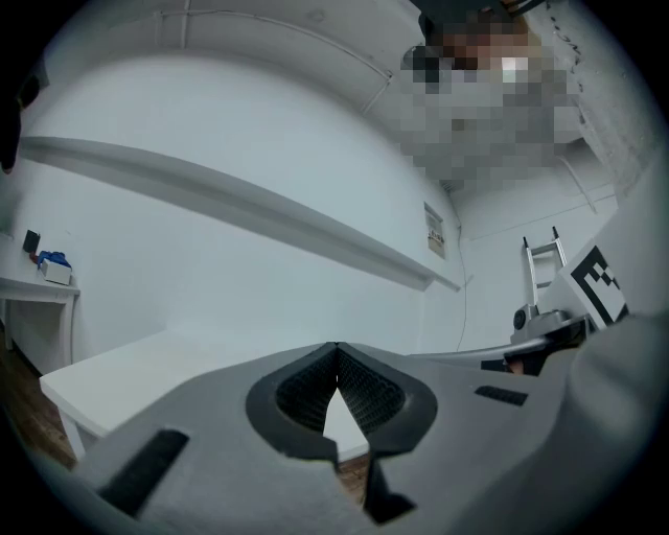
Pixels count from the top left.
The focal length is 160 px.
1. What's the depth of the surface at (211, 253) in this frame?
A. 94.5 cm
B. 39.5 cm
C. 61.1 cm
C
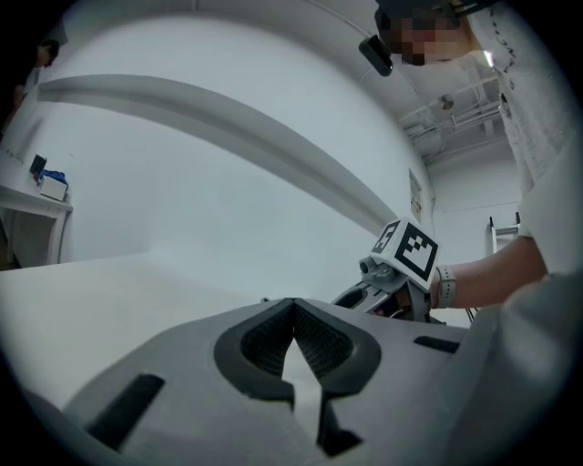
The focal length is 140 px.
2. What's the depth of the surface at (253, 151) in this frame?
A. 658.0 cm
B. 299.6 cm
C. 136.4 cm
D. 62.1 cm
D
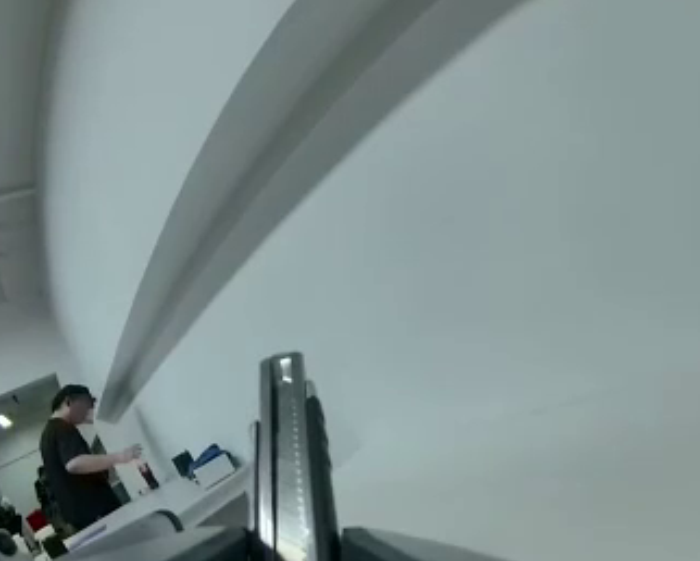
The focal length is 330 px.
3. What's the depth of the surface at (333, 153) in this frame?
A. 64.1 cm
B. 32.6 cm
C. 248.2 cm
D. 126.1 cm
A
